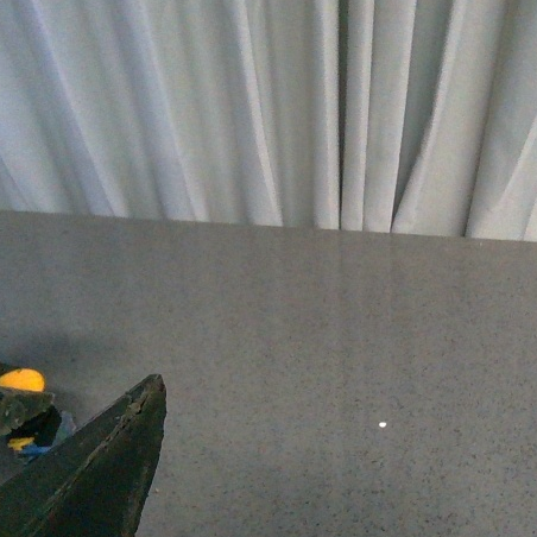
How far does the point at x=20, y=379 sit from the gripper fingertips?
33.4 centimeters
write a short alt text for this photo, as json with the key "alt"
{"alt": "a mostly bare grey surface in front of pale curtains, with dark gripper parts at the lower left"}
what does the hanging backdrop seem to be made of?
fabric
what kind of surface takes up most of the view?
a flat, speckled grey surface
